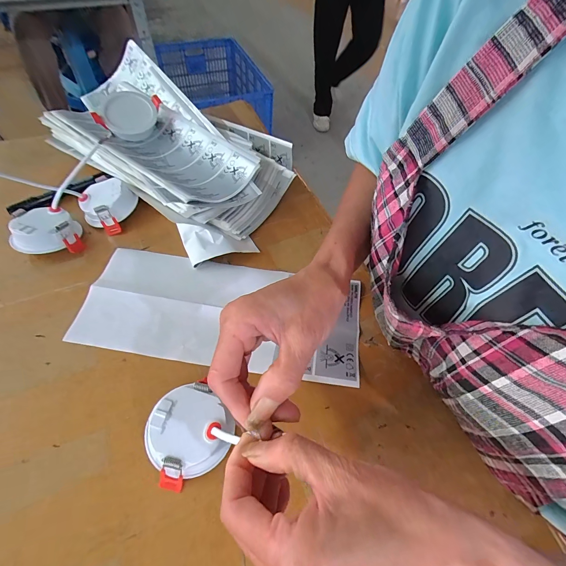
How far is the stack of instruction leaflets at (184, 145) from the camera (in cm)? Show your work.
Edge pixels: (85, 106), (257, 250)
Actual span ≈ 32.2 cm
Span in the image = sqrt((257 - 85)^2 + (250 - 106)^2) = 224 px
Focal length ≈ 310 px
Distance = focal length * actual span / span in the image = 310 * 32.2 / 224 = 44.6 cm
